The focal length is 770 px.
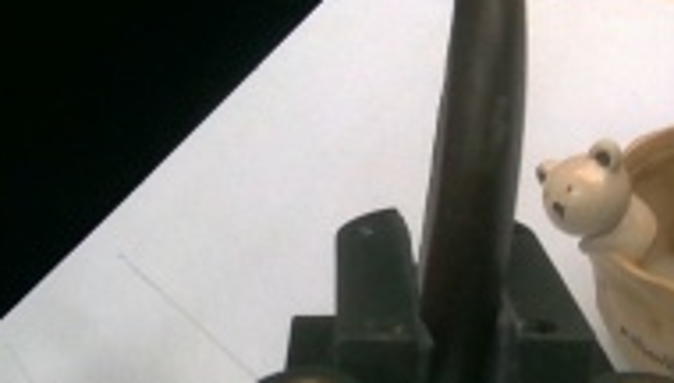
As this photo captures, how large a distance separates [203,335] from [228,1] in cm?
88.8

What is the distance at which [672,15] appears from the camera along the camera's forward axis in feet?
1.357

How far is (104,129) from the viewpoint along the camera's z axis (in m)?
1.159

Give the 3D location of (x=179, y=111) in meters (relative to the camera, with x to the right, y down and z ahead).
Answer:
(-0.247, -0.124, 1.227)

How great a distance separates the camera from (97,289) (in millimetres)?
515

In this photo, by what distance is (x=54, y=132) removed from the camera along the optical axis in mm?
1113

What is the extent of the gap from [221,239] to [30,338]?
0.506ft

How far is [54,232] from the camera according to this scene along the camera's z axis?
3.797ft

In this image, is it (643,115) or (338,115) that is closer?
(643,115)

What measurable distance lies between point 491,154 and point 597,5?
0.409m

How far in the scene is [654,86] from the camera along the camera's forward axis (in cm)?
38.5

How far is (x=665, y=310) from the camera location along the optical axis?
228 mm

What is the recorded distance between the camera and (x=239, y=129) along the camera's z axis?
0.559 m

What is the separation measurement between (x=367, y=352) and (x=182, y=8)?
46.05 inches

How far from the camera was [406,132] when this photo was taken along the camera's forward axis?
1.514 feet

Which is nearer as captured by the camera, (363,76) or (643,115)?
(643,115)

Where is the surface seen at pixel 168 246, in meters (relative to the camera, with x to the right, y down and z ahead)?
(-0.110, 0.036, 0.506)

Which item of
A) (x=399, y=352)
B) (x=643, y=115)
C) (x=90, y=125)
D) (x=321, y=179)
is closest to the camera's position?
(x=399, y=352)

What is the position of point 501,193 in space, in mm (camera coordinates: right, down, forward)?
(17, 0, 80)

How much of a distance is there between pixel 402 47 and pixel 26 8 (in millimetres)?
709

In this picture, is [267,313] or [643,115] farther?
[267,313]

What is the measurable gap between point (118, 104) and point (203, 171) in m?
0.669

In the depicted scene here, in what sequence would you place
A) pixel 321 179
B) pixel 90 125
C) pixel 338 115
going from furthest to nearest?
pixel 90 125, pixel 338 115, pixel 321 179
